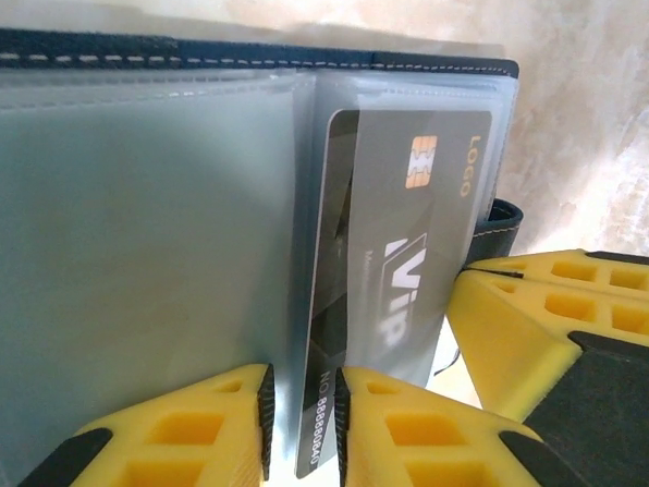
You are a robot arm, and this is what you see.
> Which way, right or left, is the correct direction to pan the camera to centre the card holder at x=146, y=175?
left
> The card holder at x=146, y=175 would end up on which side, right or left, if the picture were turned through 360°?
left
